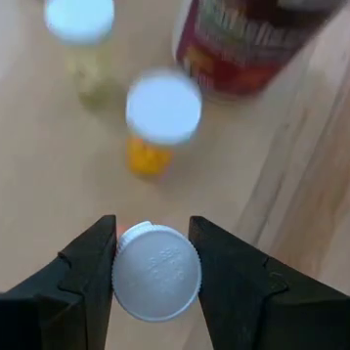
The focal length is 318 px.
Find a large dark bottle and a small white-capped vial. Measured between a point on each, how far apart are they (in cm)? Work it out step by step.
Large dark bottle: pixel (250, 42), depth ≈ 12.2 cm
Small white-capped vial: pixel (154, 270), depth ≈ 8.1 cm
Gap in the image plane ≈ 8.6 cm
Depth gap = 12.2 − 8.1 = 4.1 cm
Straight-line distance = √(gap in the image plane² + depth gap²) = √(8.6² + 4.1²) = 9.5 cm
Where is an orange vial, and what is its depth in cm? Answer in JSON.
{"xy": [159, 121], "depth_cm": 9.9}
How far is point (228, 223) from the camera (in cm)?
15.3
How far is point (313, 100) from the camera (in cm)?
21.5
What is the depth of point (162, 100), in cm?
10.2
